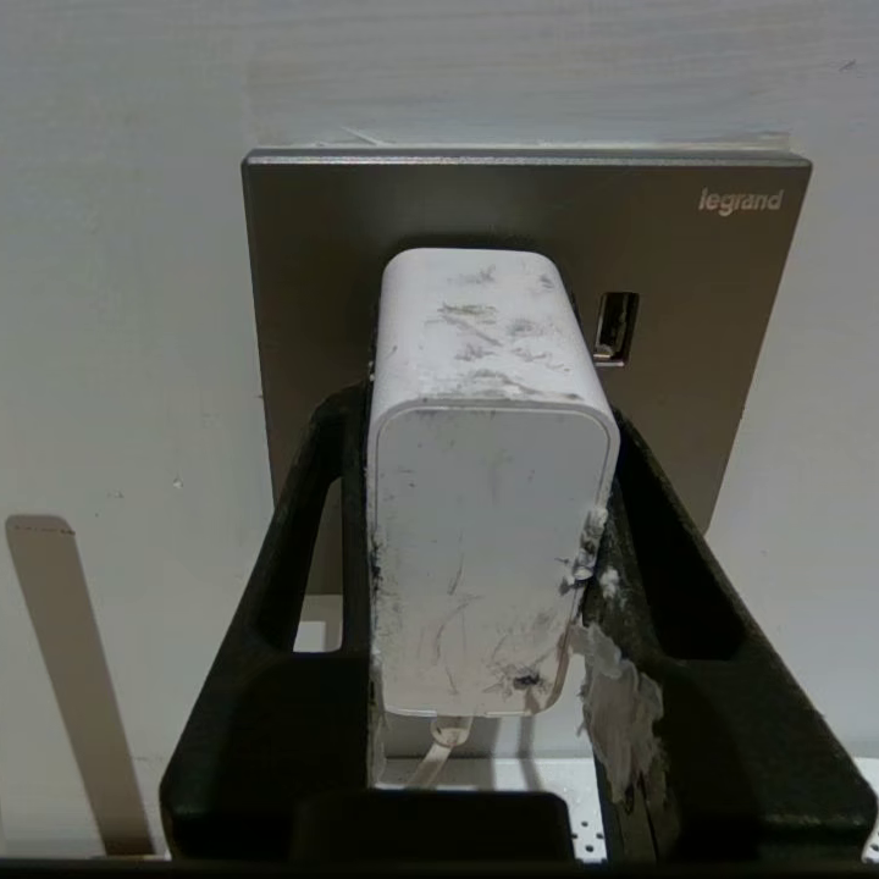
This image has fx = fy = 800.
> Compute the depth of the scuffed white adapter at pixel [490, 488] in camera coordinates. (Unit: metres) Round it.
0.10 m
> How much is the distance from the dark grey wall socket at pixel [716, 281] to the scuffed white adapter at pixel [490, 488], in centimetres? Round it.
6 cm
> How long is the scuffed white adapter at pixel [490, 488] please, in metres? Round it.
0.07 m
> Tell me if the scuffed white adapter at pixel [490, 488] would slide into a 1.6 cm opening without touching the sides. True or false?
false
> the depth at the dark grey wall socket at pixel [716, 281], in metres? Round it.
0.13 m
